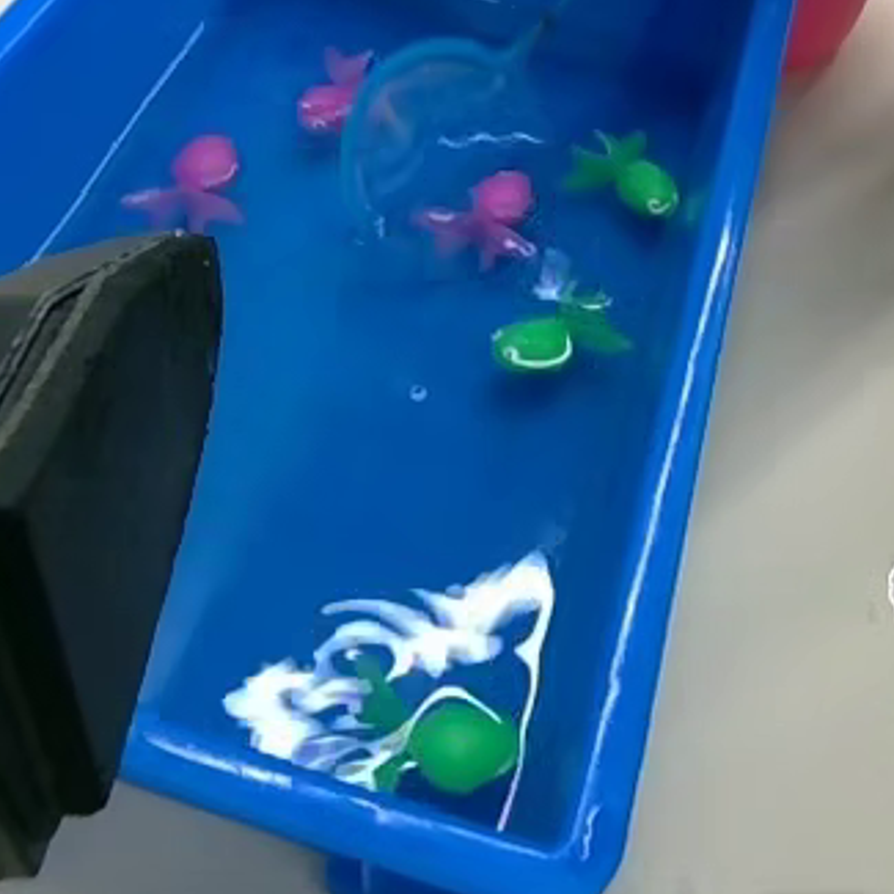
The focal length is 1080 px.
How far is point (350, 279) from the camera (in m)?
0.301
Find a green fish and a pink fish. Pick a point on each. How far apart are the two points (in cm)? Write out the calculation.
Green fish: at (562, 342), depth ≈ 29.5 cm
Pink fish: at (482, 218), depth ≈ 31.6 cm
Gap across the image ≈ 4.2 cm
Depth gap = 31.6 - 29.5 = 2.1 cm
Distance = sqrt(gap across the image^2 + depth gap^2) = sqrt(4.2^2 + 2.1^2) = 4.7 cm
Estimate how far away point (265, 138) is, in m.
0.328
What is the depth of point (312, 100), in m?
0.336
